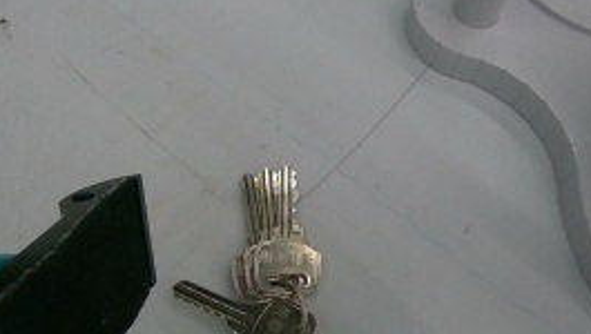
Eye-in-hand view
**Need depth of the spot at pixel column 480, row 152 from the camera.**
7.7in

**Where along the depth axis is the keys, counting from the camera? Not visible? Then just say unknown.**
6.7in

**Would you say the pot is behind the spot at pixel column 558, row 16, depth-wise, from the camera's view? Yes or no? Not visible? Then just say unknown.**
unknown

